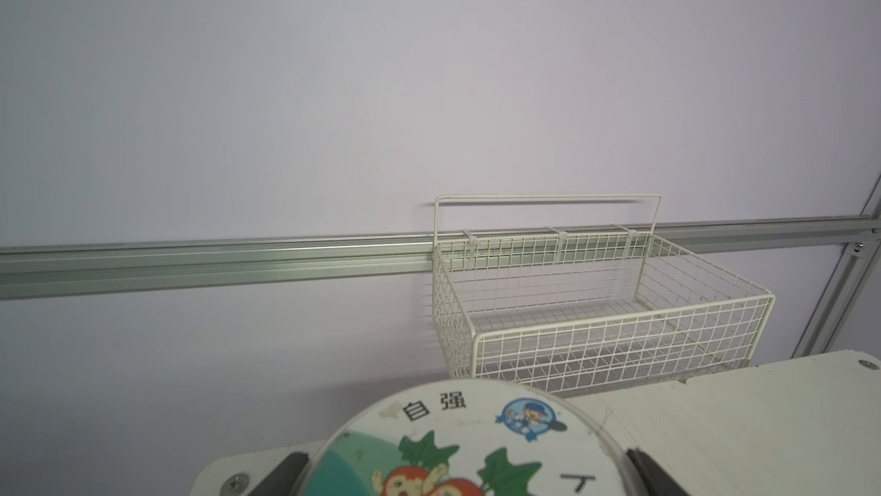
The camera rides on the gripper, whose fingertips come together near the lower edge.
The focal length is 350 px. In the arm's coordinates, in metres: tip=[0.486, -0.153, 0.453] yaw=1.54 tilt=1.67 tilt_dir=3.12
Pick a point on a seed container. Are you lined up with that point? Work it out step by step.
Seed container: at (464, 485)
Going straight down, the gripper lands at: (470, 472)
Error right in the image ~ -0.002 m
Error up in the image ~ -0.015 m
Image right, in the arm's axes = (cos(yaw), sin(yaw)) = (cos(1.54), sin(1.54)) = (0.031, 1.000)
Image up, in the arm's axes = (-sin(yaw), cos(yaw)) = (-1.000, 0.031)
Move = error right * image right + error up * image up = -0.002 * (0.031, 1.000) + (-0.015) * (-1.000, 0.031) = (0.015, -0.002) m
Target = tip + move = (0.486, -0.153) + (0.015, -0.002) = (0.501, -0.155) m
Distance to move = sqrt(0.015**2 + (-0.002)**2) = 0.015 m
Lined up (within 0.02 m)? 0.015 < 0.02, so yes
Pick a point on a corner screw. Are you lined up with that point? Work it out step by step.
Corner screw: at (235, 485)
Going straight down, the gripper lands at: (470, 472)
Error right in the image ~ -0.111 m
Error up in the image ~ 0.056 m, after correcting for the viewing angle (in raw pixels, the point is below the landing spot)
Image right, in the arm's axes = (cos(yaw), sin(yaw)) = (cos(1.54), sin(1.54)) = (0.031, 1.000)
Image up, in the arm's axes = (-sin(yaw), cos(yaw)) = (-1.000, 0.031)
Move = error right * image right + error up * image up = -0.111 * (0.031, 1.000) + 0.056 * (-1.000, 0.031) = (-0.059, -0.109) m
Target = tip + move = (0.486, -0.153) + (-0.059, -0.109) = (0.427, -0.262) m
Distance to move = sqrt((-0.059)**2 + (-0.109)**2) = 0.124 m
Lined up (within 0.02 m)? 0.124 >= 0.02, so no
